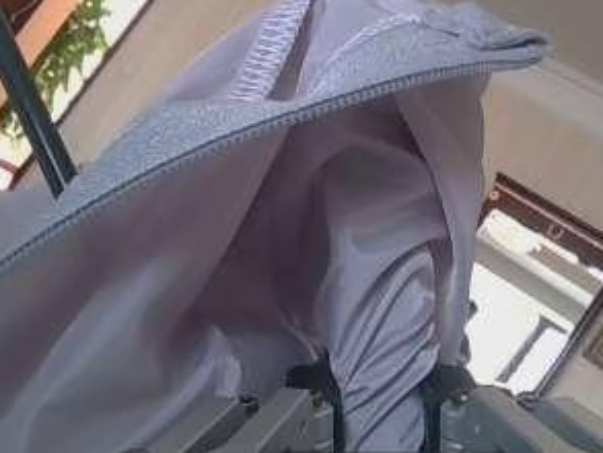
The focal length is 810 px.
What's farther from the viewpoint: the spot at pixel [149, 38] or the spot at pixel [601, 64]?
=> spot at pixel [149, 38]
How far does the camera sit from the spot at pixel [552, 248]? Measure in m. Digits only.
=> 3.64
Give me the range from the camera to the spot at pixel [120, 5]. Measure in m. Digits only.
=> 5.21
